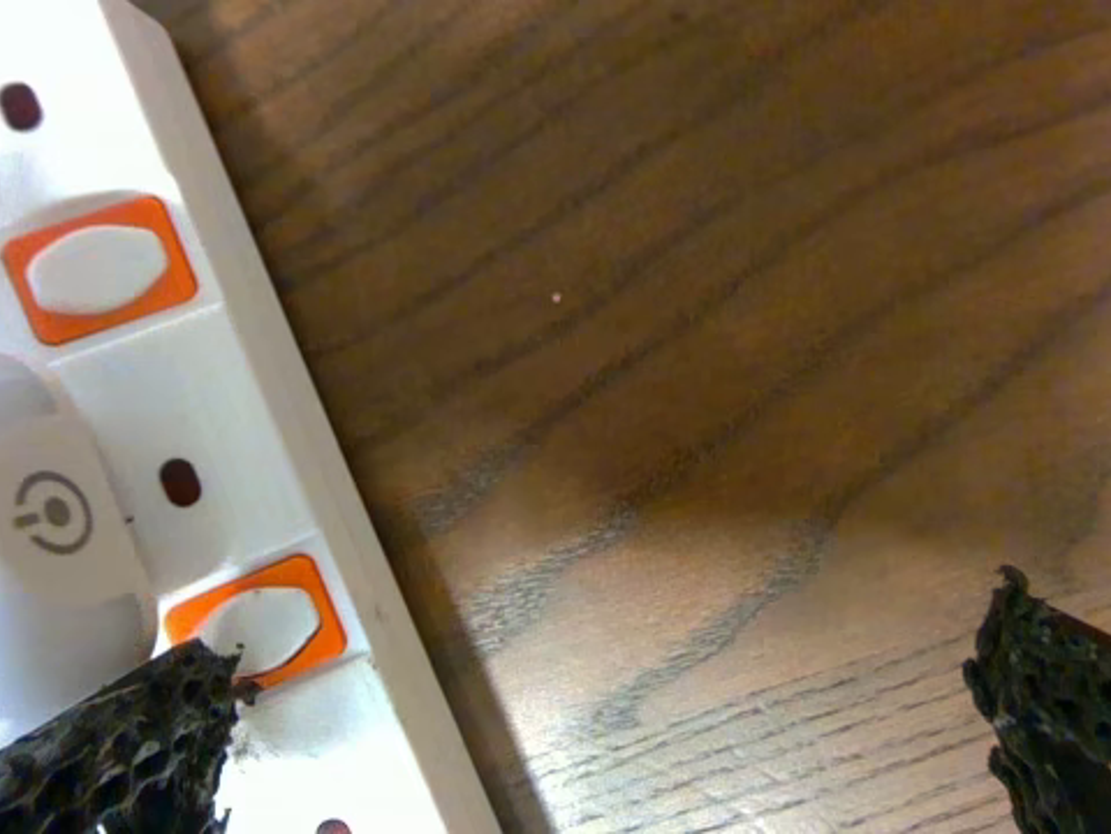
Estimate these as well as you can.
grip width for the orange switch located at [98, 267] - 0.022 m
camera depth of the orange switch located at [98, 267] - 0.102 m
